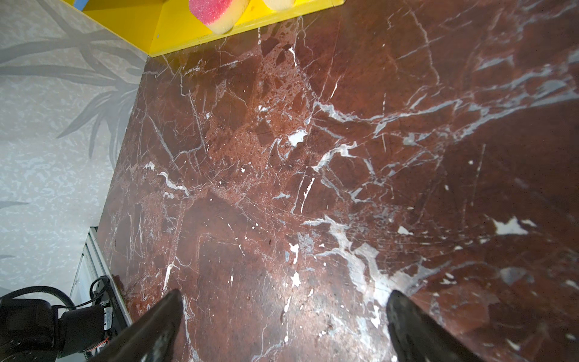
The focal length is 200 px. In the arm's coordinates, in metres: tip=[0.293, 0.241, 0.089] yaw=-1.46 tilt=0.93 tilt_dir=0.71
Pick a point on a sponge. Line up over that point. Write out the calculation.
Sponge: at (218, 14)
Where the gripper would land: (342, 274)
Gap right in the image ≈ -0.129 m
Gap up in the image ≈ 0.296 m
Image right, in the arm's axes = (cos(yaw), sin(yaw)) = (cos(-1.46), sin(-1.46)) = (0.111, -0.994)
Image up, in the arm's axes = (-sin(yaw), cos(yaw)) = (0.994, 0.111)
Move = gap right × image right + gap up × image up = -0.129 × (0.111, -0.994) + 0.296 × (0.994, 0.111) = (0.280, 0.161) m
Goal = tip + move = (0.293, 0.241) + (0.280, 0.161) = (0.573, 0.402) m
Distance to move = √(0.280² + 0.161²) = 0.323 m
Lined up to begin with (within 0.02 m)? 0.323 ≥ 0.02, so no
